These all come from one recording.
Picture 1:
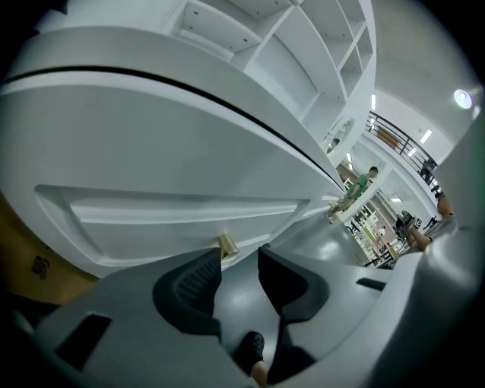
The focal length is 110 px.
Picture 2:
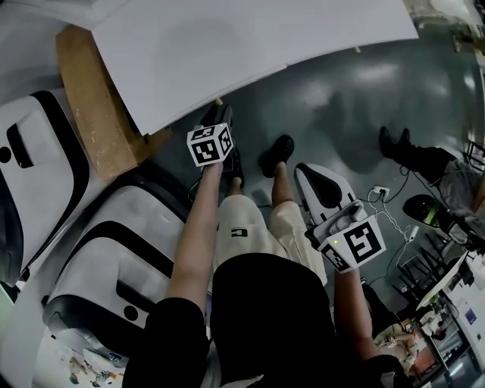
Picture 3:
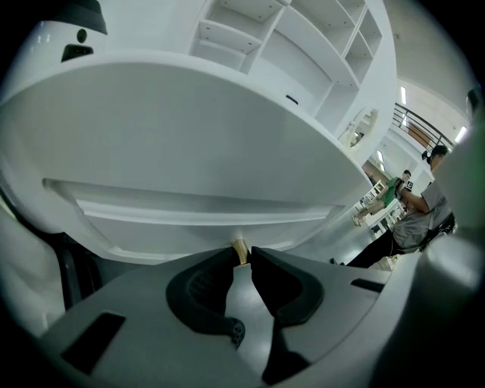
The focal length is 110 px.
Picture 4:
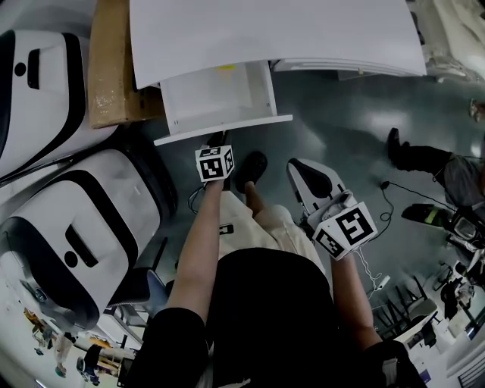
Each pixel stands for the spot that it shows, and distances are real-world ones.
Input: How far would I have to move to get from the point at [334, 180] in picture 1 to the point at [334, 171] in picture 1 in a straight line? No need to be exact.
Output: 6 cm
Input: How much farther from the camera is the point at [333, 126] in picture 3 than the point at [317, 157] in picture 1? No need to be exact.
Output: 54 cm
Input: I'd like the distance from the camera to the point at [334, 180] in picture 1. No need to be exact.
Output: 24 cm
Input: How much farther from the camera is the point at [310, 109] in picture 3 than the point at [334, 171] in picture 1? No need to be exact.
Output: 54 cm
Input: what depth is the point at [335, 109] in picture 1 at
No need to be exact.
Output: 60 cm
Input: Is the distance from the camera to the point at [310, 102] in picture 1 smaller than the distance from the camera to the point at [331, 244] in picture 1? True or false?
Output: true
